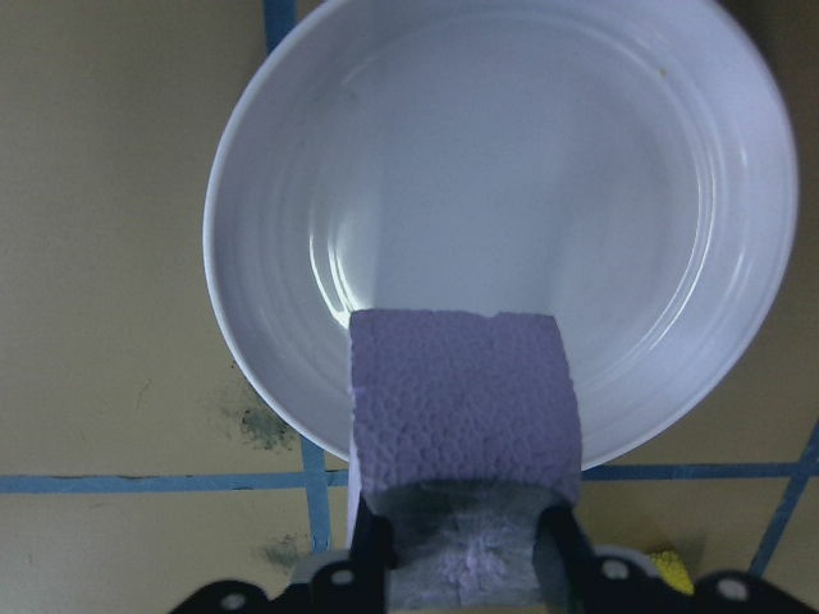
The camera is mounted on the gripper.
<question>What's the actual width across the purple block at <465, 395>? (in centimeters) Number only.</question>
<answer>5.5</answer>
